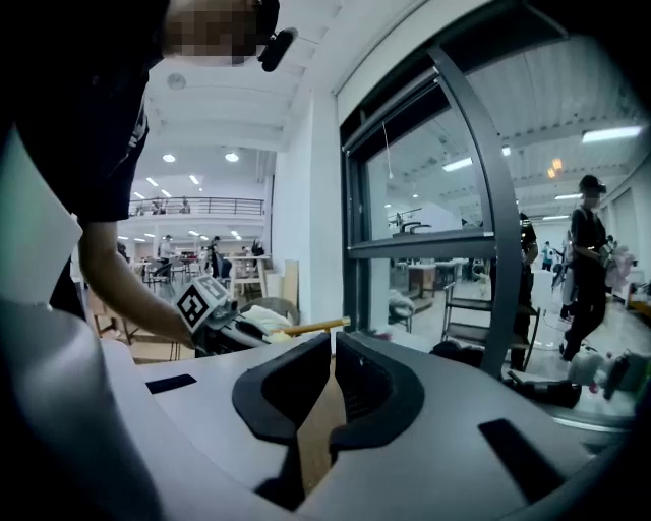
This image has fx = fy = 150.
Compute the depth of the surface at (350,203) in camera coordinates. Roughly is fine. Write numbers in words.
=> One hundred seven centimetres.
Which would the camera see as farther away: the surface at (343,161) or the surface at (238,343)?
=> The surface at (343,161).
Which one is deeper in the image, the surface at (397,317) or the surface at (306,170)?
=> The surface at (397,317).
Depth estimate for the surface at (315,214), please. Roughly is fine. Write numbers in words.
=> One hundred one centimetres.
